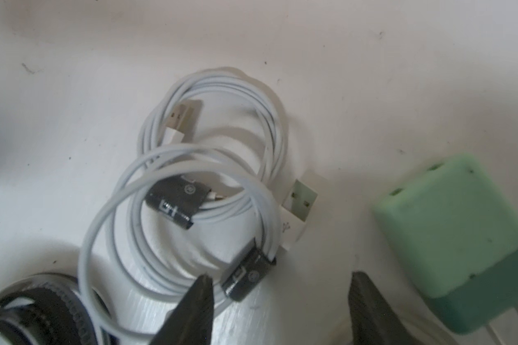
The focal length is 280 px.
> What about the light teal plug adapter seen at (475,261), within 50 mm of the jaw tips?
Nope
